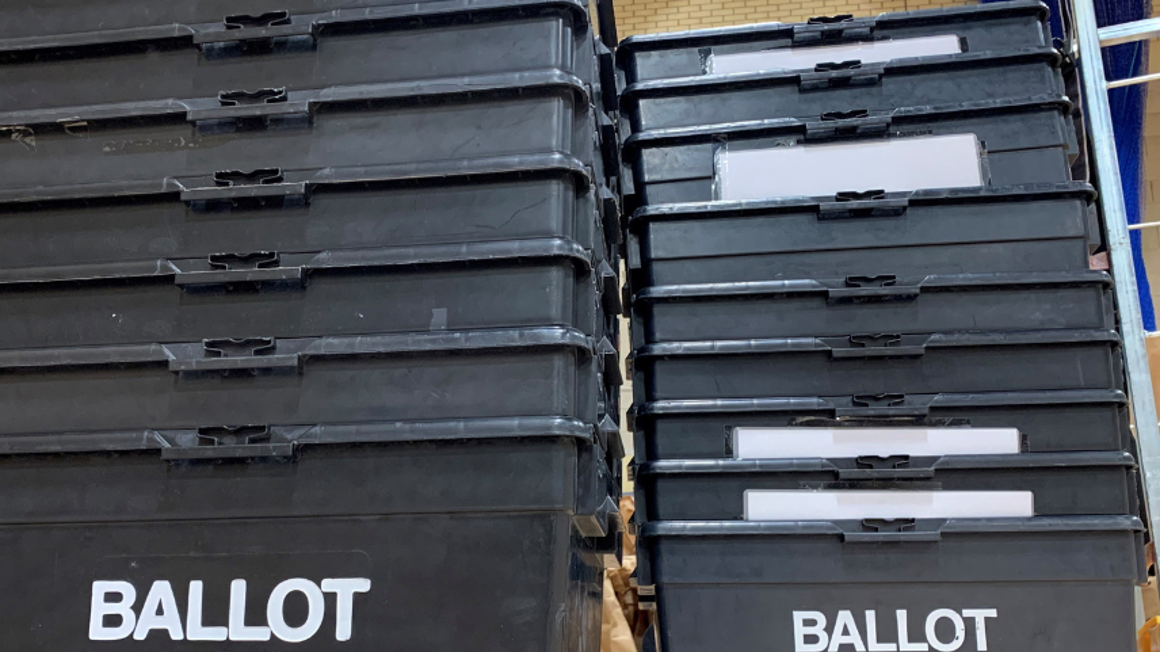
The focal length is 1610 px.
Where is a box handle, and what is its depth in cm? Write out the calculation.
Pixel: (232, 446)
Endpoints: (159, 452), (294, 443)
Span in pixels = √((294 - 159)² + (452 - 443)²) = 135 px
True span ≈ 11.4 cm
Depth = focal length × true span / span in pixels = 1610 × 11.4 / 135 = 136.0 cm
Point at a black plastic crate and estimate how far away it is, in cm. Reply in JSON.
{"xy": [271, 472], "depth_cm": 134.9}
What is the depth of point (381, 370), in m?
1.360
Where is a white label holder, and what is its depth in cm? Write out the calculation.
Pixel: (873, 441)
Endpoints: (732, 443), (1019, 441)
Span in pixels = √((1019 - 732)² + (443 - 441)²) = 287 px
True span ≈ 32.8 cm
Depth = focal length × true span / span in pixels = 1610 × 32.8 / 287 = 184.0 cm
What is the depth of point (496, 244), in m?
1.368
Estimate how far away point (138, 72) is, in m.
1.482
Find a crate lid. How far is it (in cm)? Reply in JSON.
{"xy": [258, 439], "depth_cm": 136.3}
